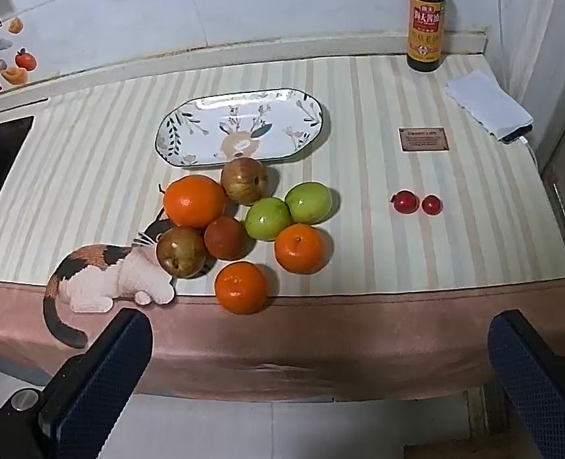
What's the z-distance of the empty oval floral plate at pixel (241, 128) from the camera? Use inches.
The empty oval floral plate at pixel (241, 128) sits about 25.7 inches away.
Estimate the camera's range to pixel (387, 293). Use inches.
Somewhere near 19.1 inches.
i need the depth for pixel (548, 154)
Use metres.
Pixel (548, 154) sits about 0.694 metres away.
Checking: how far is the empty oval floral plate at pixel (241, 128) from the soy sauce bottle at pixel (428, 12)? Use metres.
Close to 0.365 metres.
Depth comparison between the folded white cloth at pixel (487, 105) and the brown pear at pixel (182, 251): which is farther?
The folded white cloth.
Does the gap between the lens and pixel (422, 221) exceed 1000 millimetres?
No.
